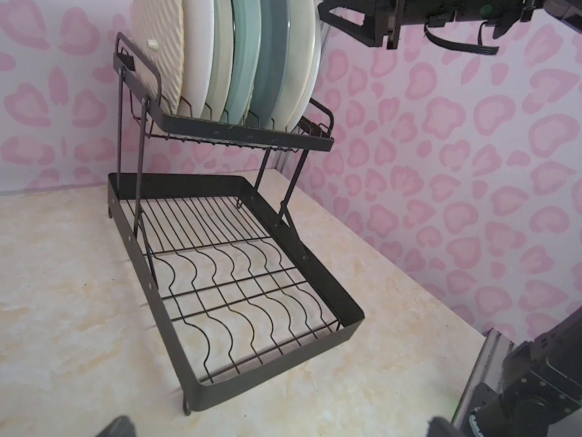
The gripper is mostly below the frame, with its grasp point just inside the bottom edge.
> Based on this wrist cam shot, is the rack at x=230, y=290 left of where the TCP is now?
yes
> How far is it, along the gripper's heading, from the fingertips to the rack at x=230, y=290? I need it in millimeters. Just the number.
376
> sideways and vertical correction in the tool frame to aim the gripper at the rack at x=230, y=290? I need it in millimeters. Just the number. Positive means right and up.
(-72, -184)
